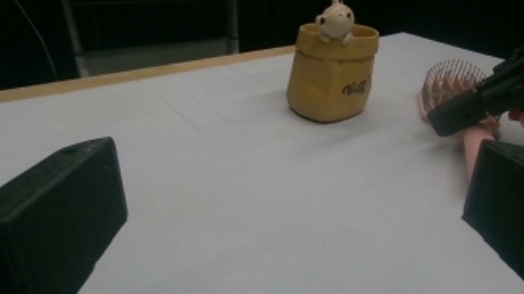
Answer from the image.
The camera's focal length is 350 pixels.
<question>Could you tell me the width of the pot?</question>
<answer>7.5 cm.</answer>
